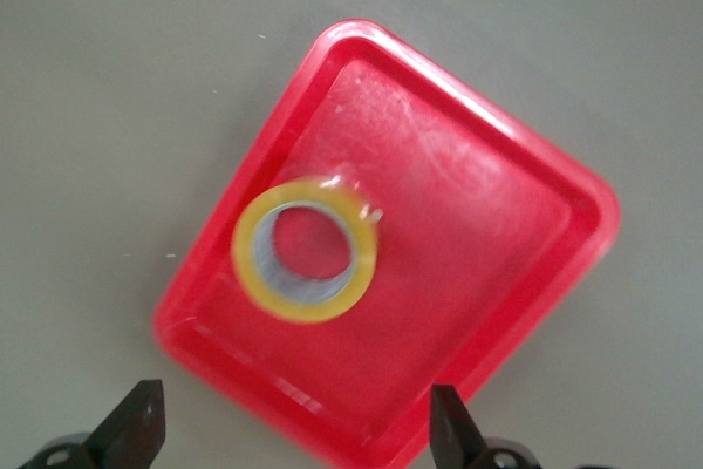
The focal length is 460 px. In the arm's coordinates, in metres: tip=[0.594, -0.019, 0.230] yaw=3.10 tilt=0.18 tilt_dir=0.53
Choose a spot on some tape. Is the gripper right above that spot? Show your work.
Tape: at (298, 298)
Where the gripper would land: (351, 257)
Offset right in the image ~ -0.044 m
Offset up in the image ~ -0.038 m
Image right, in the arm's axes = (cos(yaw), sin(yaw)) = (cos(3.10), sin(3.10)) = (-0.999, 0.042)
Image up, in the arm's axes = (-sin(yaw), cos(yaw)) = (-0.042, -0.999)
Move = offset right * image right + offset up * image up = -0.044 * (-0.999, 0.042) + (-0.038) * (-0.042, -0.999) = (0.046, 0.036) m
Goal = tip + move = (0.594, -0.019) + (0.046, 0.036) = (0.640, 0.017) m
Distance to move = sqrt(0.046**2 + 0.036**2) = 0.058 m
Lined up (within 0.02 m)? 0.058 >= 0.02, so no
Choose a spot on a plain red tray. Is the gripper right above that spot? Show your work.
Plain red tray: at (496, 222)
Where the gripper would land: (351, 257)
Offset right in the image ~ 0.113 m
Offset up in the image ~ 0.020 m
Image right, in the arm's axes = (cos(yaw), sin(yaw)) = (cos(3.10), sin(3.10)) = (-0.999, 0.042)
Image up, in the arm's axes = (-sin(yaw), cos(yaw)) = (-0.042, -0.999)
Move = offset right * image right + offset up * image up = 0.113 * (-0.999, 0.042) + 0.020 * (-0.042, -0.999) = (-0.114, -0.015) m
Goal = tip + move = (0.594, -0.019) + (-0.114, -0.015) = (0.480, -0.034) m
Distance to move = sqrt((-0.114)**2 + (-0.015)**2) = 0.115 m
Lined up (within 0.02 m)? 0.115 >= 0.02, so no
